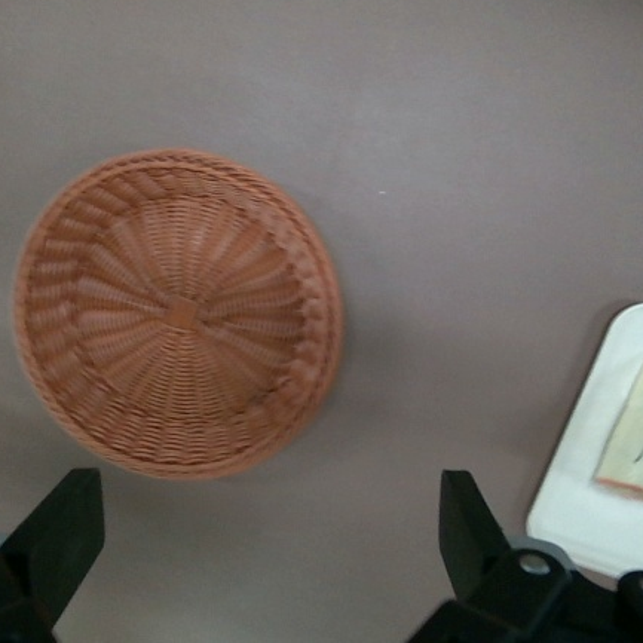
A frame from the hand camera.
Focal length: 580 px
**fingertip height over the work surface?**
38.7 centimetres

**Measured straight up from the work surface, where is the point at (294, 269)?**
1.9 centimetres

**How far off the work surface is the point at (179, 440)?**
3.2 centimetres

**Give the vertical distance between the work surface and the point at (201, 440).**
3.2 centimetres

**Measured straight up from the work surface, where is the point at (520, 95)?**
0.0 centimetres

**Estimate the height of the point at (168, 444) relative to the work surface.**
3.5 centimetres

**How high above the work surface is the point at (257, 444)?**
5.3 centimetres

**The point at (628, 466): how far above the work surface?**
3.7 centimetres

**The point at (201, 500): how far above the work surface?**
0.0 centimetres

